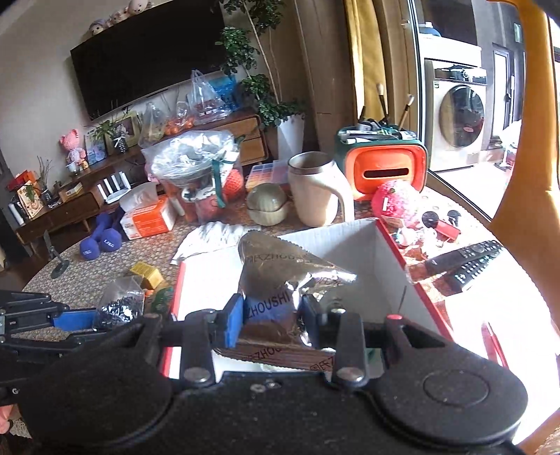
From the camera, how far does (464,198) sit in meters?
1.113

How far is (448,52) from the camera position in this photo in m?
1.087

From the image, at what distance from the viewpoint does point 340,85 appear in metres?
1.422

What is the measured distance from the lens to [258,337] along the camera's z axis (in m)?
0.128

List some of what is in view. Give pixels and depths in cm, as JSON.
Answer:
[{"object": "foil pouch", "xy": [280, 276], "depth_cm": 13.6}]

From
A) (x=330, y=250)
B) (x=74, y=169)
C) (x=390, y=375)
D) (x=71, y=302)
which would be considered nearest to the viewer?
(x=390, y=375)

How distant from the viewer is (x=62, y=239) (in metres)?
1.784

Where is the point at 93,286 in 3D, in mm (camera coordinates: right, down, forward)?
(-438, 116, 514)

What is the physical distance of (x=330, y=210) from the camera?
501 millimetres

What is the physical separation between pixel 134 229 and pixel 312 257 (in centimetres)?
59.5

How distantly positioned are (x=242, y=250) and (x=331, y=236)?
0.214m

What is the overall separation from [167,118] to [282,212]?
4.964 feet

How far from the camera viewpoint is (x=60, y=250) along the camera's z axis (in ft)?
5.508

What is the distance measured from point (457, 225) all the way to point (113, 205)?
83.76 inches

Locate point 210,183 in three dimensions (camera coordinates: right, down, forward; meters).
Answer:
(-0.144, -0.124, 0.567)

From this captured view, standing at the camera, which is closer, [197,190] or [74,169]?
[197,190]

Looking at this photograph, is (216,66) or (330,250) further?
(216,66)

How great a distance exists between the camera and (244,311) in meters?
0.132
